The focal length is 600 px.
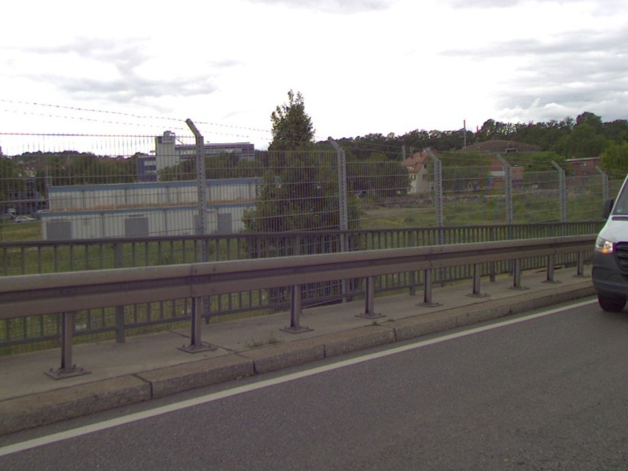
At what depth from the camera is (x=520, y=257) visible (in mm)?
12060

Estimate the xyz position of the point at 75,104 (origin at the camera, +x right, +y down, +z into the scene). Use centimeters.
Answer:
(-240, -127, 581)

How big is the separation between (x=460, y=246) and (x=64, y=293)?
21841 mm

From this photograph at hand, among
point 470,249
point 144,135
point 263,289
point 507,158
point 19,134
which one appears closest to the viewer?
point 19,134

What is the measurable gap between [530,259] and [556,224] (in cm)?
117

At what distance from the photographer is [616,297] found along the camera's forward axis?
30.8 ft

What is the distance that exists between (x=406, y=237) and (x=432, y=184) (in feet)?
4.45

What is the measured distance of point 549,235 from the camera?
1114cm

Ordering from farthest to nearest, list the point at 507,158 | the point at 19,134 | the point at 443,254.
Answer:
the point at 507,158, the point at 443,254, the point at 19,134

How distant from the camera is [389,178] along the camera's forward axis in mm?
9401

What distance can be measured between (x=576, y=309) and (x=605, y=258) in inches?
31.9

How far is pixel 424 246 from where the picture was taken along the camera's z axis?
828 centimetres

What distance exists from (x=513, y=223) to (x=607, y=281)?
2920mm

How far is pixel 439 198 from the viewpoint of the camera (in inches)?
413

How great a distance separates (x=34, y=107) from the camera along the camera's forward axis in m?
5.33

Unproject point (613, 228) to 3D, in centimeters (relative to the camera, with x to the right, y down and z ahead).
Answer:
(419, -11, 913)

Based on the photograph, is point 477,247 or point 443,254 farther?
point 477,247

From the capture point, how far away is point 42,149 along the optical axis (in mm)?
5372

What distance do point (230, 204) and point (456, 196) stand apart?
510 centimetres

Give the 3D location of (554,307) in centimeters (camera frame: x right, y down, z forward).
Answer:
(349, 100, 945)

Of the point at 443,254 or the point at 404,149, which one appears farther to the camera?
the point at 404,149

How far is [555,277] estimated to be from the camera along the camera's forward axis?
11.6m

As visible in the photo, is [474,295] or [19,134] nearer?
[19,134]
